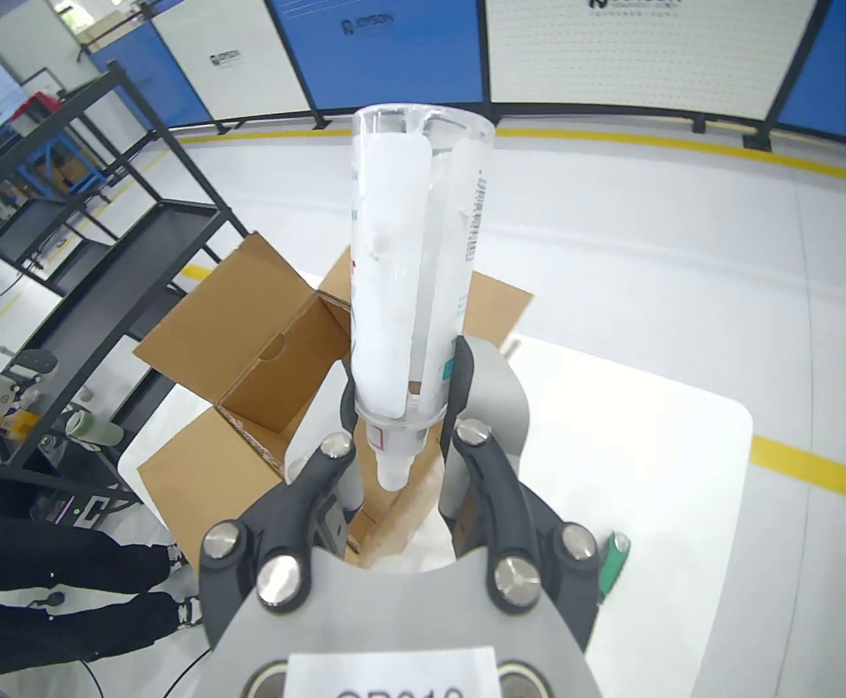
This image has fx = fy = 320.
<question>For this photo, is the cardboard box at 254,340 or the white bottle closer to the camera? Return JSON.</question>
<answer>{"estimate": "white bottle"}</answer>
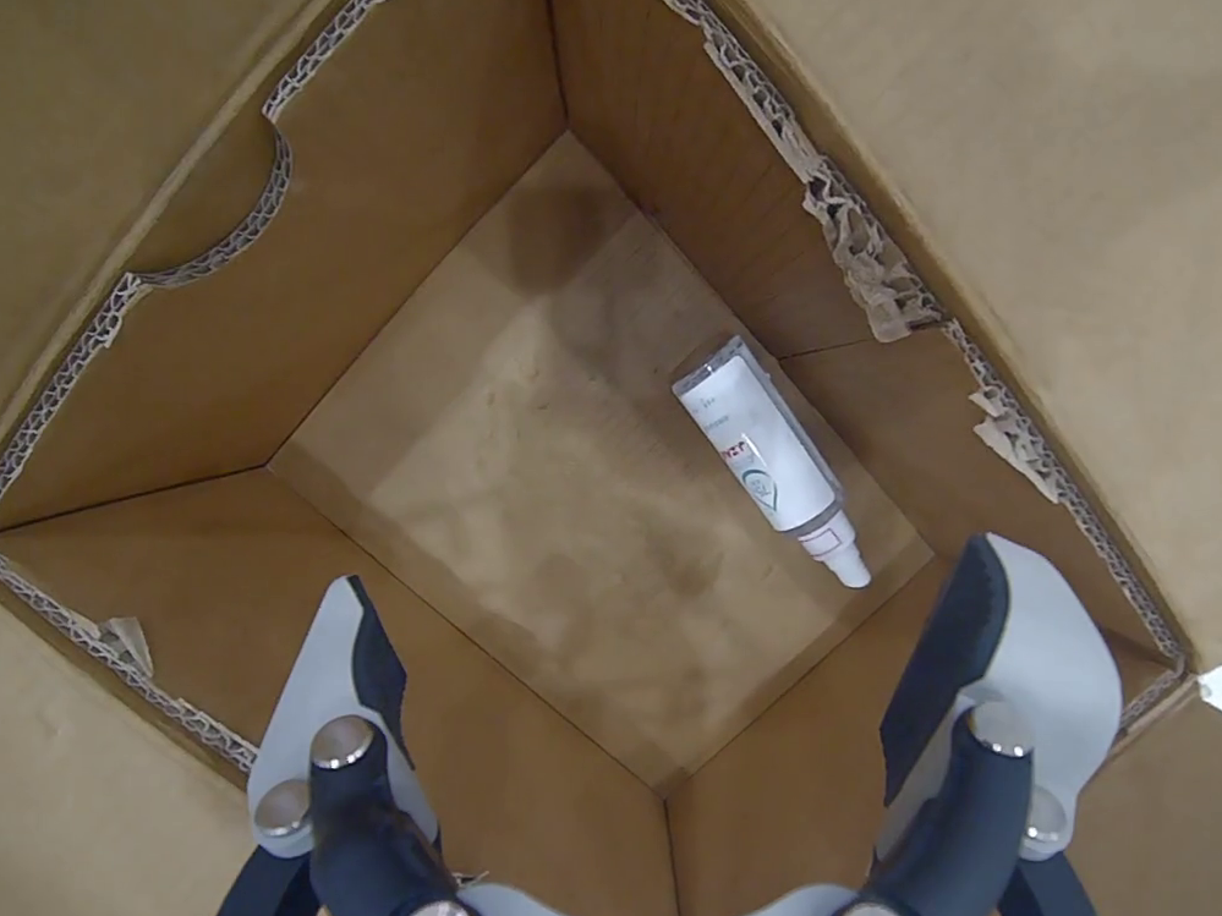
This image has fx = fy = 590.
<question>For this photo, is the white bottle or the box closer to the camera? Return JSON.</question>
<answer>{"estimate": "box"}</answer>
